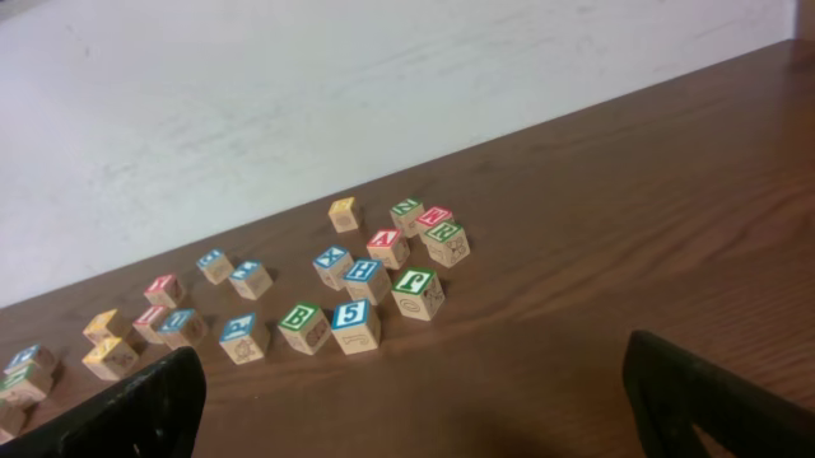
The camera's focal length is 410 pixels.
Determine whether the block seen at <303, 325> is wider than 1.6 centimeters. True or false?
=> True
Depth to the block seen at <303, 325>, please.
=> 34.4 centimeters
